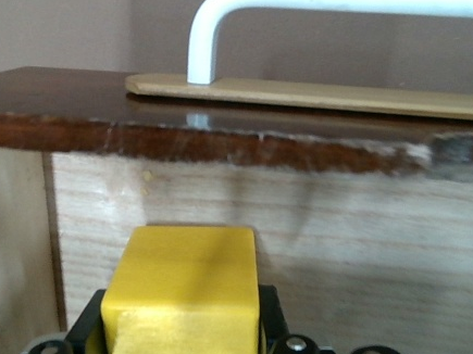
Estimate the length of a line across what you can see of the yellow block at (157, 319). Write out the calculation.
True span: about 4.8 cm
Opposite edges: (103, 319), (258, 319)
Apparent span = 258 - 103 = 155 px
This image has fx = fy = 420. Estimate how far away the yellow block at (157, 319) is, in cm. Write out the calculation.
Depth = focal length * true span / apparent span = 420 * 4.8 / 155 = 13.0 cm
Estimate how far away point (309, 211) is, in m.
0.170
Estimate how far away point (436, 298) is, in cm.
17.8
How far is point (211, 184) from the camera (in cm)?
17.0
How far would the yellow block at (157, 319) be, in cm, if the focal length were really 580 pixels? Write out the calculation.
Depth = focal length * true span / apparent span = 580 * 4.8 / 155 = 18.0 cm
